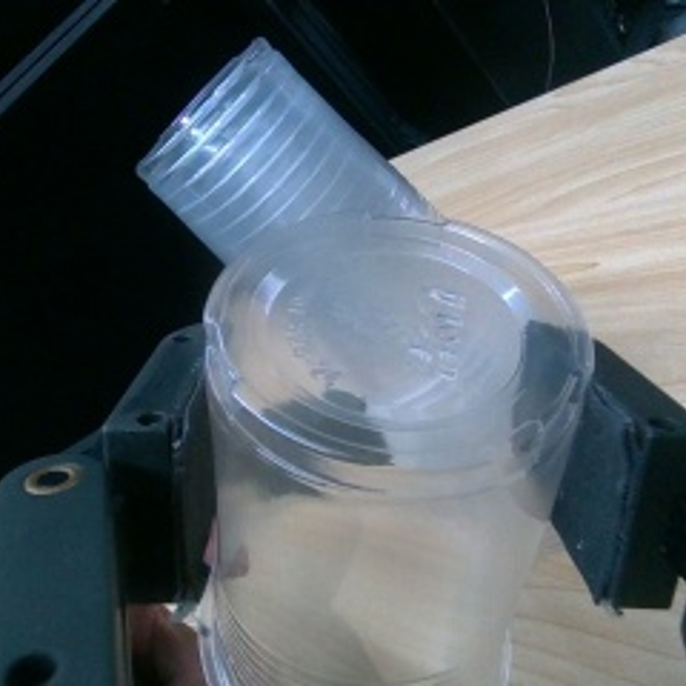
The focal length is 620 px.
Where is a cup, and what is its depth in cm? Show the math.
Pixel: (401, 350)
Edges: (215, 448), (564, 455)
Apparent size = √((564 − 215)² + (455 − 448)²) = 349 px
True size ≈ 4.7 cm
Depth = focal length × true size ÷ apparent size = 620 × 4.7 ÷ 349 = 8.3 cm
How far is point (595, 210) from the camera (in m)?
0.328
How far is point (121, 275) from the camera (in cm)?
103.0
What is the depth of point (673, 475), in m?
0.073
